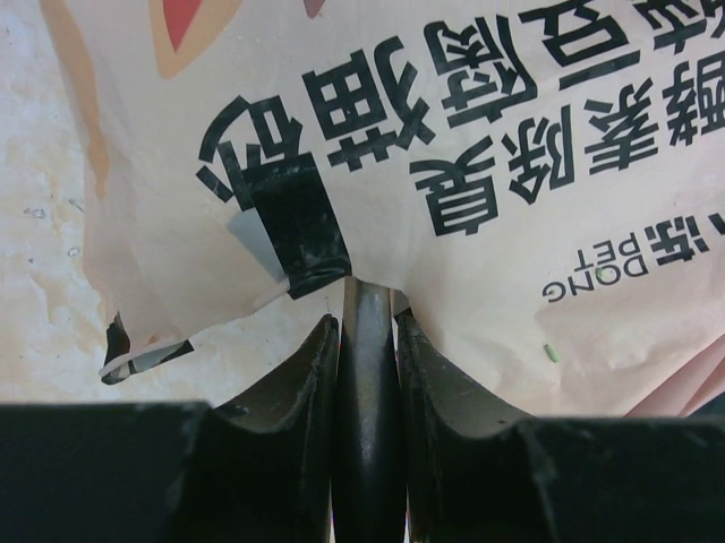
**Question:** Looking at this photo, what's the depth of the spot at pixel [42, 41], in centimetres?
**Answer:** The spot at pixel [42, 41] sits about 20.0 centimetres away.

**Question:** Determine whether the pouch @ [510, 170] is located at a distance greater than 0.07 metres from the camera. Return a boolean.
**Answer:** true

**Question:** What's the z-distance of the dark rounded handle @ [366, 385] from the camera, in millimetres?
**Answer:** Looks like 118 millimetres.

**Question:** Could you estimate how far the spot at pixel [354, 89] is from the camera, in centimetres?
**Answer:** 10.9 centimetres or so.

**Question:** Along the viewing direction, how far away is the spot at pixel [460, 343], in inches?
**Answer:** 5.3 inches.

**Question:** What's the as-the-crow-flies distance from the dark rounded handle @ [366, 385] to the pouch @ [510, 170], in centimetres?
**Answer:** Somewhere around 7.0 centimetres.

